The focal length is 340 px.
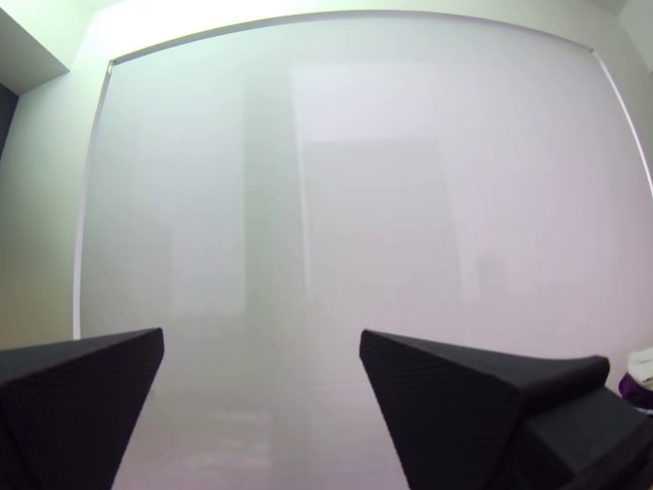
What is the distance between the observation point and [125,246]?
28.58 inches

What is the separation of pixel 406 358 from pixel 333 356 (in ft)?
2.047

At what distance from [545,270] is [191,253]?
2.858 ft

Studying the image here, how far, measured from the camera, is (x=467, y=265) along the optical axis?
0.721m

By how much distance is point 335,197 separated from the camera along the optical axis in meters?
0.750

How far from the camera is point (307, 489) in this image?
0.604 m

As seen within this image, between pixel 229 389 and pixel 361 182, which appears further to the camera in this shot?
pixel 361 182

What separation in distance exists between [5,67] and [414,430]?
5.125ft

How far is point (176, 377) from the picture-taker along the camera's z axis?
0.659 metres

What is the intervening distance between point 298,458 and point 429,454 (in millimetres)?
691

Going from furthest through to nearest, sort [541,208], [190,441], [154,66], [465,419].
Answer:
[154,66] > [541,208] > [190,441] > [465,419]

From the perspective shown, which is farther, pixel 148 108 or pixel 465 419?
pixel 148 108

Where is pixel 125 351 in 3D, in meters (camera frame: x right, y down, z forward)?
(-0.051, 0.028, 0.072)

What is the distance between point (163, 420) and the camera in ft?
2.083

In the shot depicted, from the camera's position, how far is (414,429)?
0.257 ft

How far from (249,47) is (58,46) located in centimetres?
77.0

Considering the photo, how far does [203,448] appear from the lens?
2.041ft

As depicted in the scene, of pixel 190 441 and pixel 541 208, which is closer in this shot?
pixel 190 441

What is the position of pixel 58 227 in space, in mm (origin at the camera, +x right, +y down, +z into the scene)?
(-763, -56, 741)

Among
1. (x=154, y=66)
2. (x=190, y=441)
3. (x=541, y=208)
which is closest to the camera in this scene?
(x=190, y=441)

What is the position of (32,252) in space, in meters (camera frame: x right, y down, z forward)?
(-0.880, 0.017, 0.728)

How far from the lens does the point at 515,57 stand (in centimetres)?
85.7

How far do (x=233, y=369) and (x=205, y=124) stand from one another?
0.612 m
